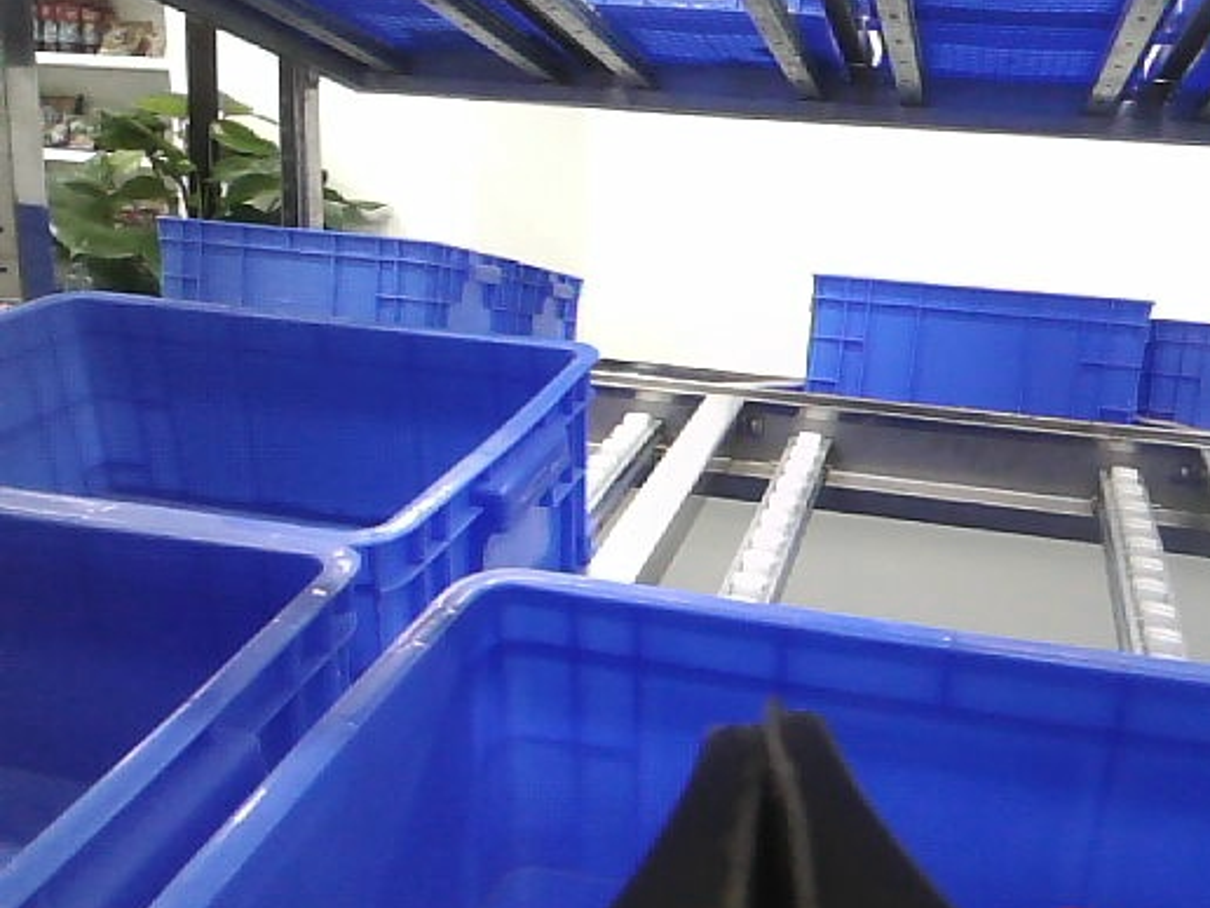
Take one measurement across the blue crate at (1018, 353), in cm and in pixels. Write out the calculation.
True span ≈ 41.5 cm
Opposite edges: (812, 333), (1139, 362)
Apparent span = √((1139 - 812)² + (362 - 333)²) = 328 px
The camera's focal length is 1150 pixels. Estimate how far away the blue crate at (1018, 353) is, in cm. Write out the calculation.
Distance = focal length · true span / apparent span = 1150 · 41.5 / 328 = 145.5 cm
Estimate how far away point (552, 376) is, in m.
0.824
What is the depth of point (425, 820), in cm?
47.1
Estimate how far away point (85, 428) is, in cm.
90.5
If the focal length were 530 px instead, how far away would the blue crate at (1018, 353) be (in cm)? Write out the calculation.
Distance = focal length · true span / apparent span = 530 · 41.5 / 328 = 67.1 cm
